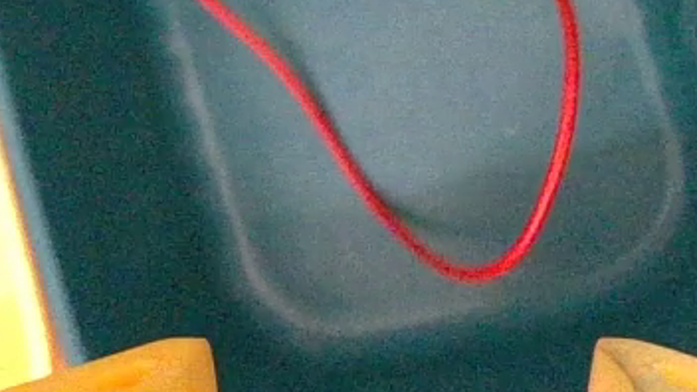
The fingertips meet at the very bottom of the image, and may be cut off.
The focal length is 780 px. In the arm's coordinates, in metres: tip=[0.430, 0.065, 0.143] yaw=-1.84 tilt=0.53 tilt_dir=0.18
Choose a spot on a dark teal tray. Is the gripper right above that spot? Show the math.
Dark teal tray: pixel (191, 210)
Spot straight below the gripper: (511, 226)
Gap right in the image ~ -0.093 m
Gap up in the image ~ 0.001 m
Image right, in the arm's axes = (cos(yaw), sin(yaw)) = (cos(-1.84), sin(-1.84)) = (-0.266, -0.964)
Image up, in the arm's axes = (-sin(yaw), cos(yaw)) = (0.964, -0.266)
Move = gap right * image right + gap up * image up = -0.093 * (-0.266, -0.964) + 0.001 * (0.964, -0.266) = (0.026, 0.089) m
Goal = tip + move = (0.430, 0.065) + (0.026, 0.089) = (0.456, 0.154) m
Length of the move = sqrt(0.026**2 + 0.089**2) = 0.093 m
Lined up (within 0.02 m)? 0.093 >= 0.02, so no
